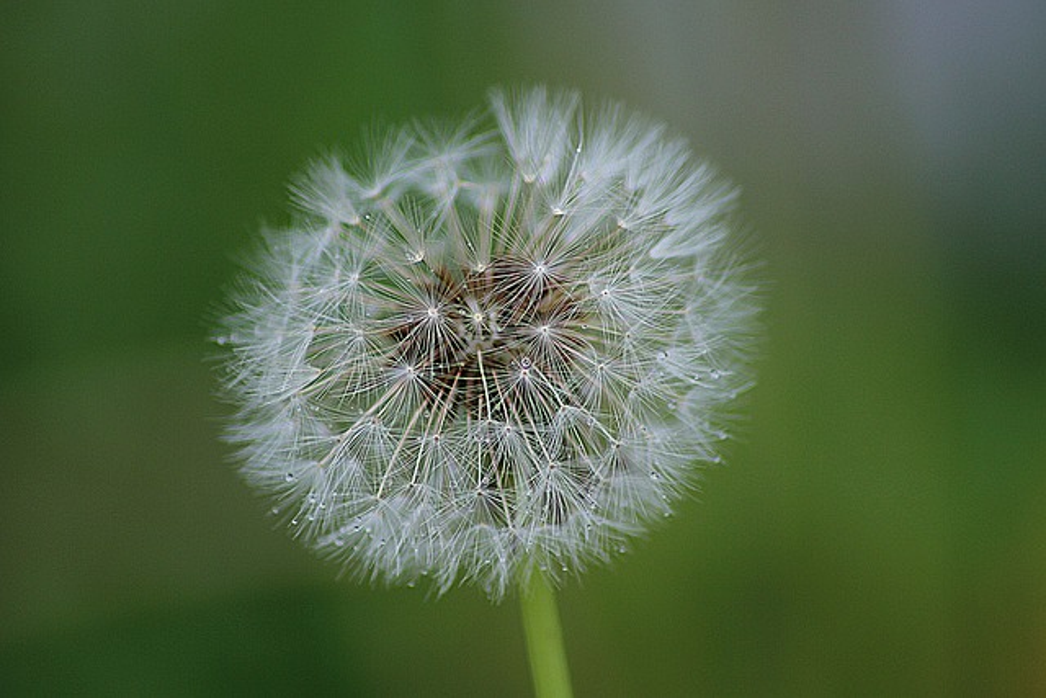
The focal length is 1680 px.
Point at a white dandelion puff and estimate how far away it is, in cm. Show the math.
Pixel: (489, 344)
Endpoints: (249, 481), (734, 196)
Apparent span = √((734 - 249)² + (481 - 196)²) = 563 px
Real span ≈ 4.6 cm
Distance = focal length · real span / apparent span = 1680 · 4.6 / 563 = 13.7 cm
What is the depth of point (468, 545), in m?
0.133
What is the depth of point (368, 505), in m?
0.136
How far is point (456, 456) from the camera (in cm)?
13.2
